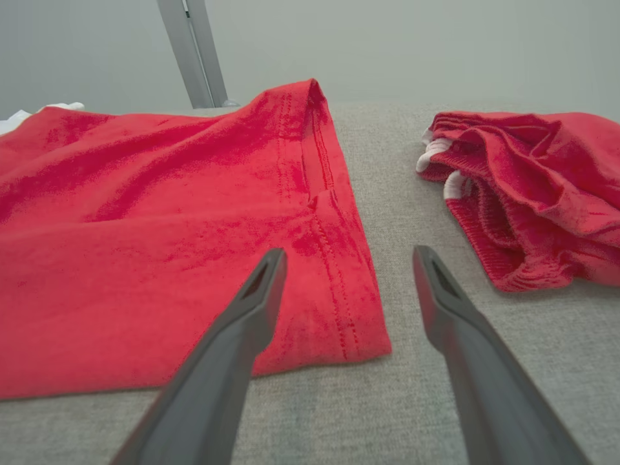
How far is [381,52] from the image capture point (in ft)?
1.886

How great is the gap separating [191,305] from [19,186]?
151mm

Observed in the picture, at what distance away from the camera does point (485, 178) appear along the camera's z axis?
0.144 meters

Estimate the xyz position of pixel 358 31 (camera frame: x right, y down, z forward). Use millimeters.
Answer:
(85, -357, 554)

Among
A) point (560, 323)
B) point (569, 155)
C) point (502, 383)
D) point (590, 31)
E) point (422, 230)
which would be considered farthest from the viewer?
point (590, 31)

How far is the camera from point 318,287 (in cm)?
14.0

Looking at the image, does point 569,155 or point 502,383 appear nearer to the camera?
point 502,383

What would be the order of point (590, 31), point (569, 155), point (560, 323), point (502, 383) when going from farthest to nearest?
point (590, 31) > point (560, 323) > point (569, 155) > point (502, 383)

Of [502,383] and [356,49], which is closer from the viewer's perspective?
[502,383]

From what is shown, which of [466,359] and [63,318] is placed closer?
[466,359]

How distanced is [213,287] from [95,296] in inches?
2.07

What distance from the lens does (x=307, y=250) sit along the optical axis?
152 millimetres

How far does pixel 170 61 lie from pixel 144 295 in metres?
0.578

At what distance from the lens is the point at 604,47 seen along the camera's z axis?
1.804 ft

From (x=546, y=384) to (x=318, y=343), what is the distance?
0.304ft

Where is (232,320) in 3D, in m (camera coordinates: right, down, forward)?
(-0.019, 0.021, 0.079)

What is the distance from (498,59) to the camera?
1.890ft

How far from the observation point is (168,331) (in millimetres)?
136

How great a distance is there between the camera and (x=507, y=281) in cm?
13.4

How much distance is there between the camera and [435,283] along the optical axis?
0.084 m

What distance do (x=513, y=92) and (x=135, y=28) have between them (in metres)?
0.724

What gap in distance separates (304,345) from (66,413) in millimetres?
94

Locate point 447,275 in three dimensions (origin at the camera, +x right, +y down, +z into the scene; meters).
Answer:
(0.038, 0.012, 0.086)
